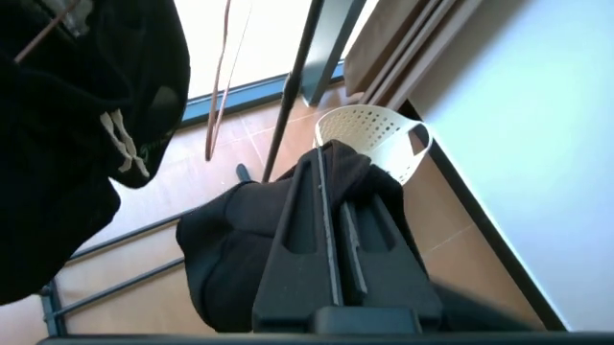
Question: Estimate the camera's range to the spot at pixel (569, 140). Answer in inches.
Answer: ~41.7 inches

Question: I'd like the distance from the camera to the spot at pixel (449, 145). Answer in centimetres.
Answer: ~152.9 centimetres

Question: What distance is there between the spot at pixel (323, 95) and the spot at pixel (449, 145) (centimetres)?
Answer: ~66.7 centimetres

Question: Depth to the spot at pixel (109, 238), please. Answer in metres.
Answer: ~1.134 metres

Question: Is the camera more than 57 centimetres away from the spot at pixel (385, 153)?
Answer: yes

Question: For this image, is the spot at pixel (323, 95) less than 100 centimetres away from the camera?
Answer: no

